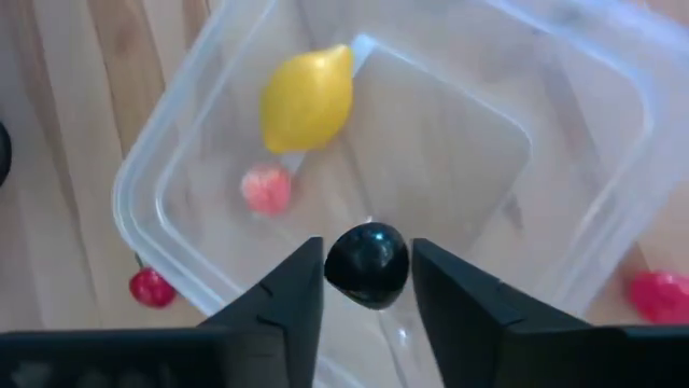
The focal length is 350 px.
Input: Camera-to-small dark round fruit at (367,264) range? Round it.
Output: 12 cm
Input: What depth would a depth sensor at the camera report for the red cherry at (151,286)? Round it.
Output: 21 cm
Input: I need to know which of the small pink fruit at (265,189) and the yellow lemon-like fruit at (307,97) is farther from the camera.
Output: the small pink fruit
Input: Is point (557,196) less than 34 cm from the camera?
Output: yes
